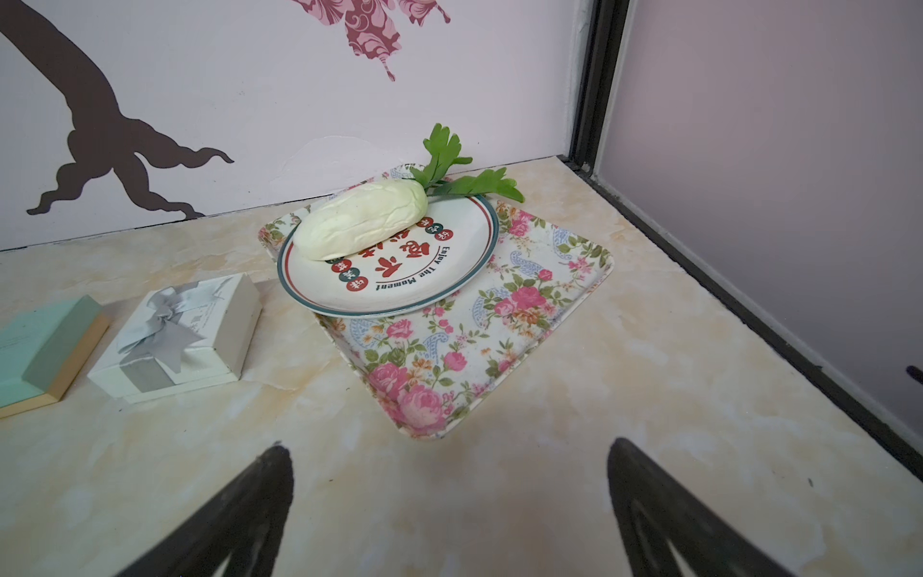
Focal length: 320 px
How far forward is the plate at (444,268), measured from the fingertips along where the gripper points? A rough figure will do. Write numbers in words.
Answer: eight inches
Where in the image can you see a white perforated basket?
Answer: white perforated basket not visible
